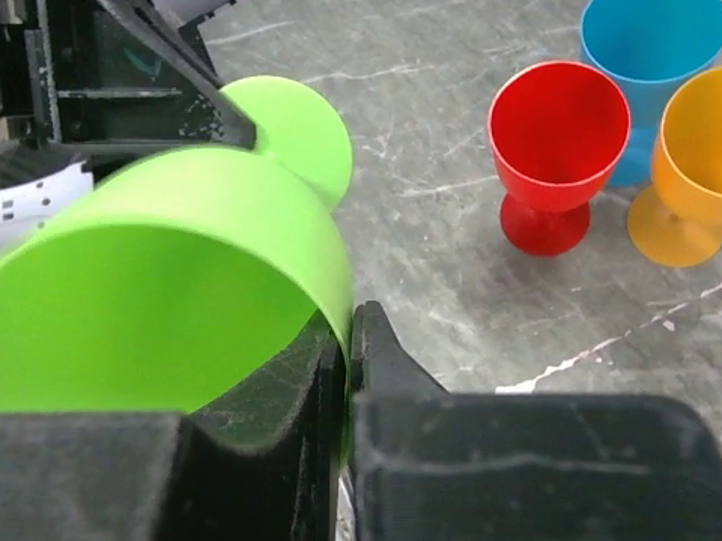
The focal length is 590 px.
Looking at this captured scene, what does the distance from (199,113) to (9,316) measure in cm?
14.3

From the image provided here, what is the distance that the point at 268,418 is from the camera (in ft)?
0.254

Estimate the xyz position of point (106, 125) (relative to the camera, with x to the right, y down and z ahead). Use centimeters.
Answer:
(-10.9, -6.2, 25.3)

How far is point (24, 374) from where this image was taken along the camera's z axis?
0.447 feet

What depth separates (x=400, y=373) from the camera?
0.094 metres

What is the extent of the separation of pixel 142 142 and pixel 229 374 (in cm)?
12.7

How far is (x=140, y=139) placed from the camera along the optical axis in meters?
0.254

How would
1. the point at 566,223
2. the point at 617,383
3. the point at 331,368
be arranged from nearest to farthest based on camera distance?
the point at 331,368, the point at 617,383, the point at 566,223

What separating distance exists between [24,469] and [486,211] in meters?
0.504

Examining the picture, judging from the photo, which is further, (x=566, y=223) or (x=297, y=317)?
(x=566, y=223)

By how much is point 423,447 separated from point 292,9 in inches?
26.27

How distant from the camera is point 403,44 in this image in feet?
1.900

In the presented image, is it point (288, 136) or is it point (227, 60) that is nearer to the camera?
point (288, 136)

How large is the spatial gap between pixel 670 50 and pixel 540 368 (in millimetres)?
254

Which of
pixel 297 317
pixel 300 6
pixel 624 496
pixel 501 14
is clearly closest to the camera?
pixel 624 496

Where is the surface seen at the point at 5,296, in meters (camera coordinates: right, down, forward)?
(-0.075, 0.005, 0.126)

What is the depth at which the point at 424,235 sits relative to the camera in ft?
1.727

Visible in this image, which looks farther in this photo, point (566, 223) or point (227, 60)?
point (227, 60)

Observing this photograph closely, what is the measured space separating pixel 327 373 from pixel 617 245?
44.1 cm

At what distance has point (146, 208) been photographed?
0.363 feet

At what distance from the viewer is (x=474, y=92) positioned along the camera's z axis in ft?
1.792

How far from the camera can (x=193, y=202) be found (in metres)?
0.116

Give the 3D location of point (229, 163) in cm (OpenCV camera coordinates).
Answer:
(-3.1, -2.6, 14.1)
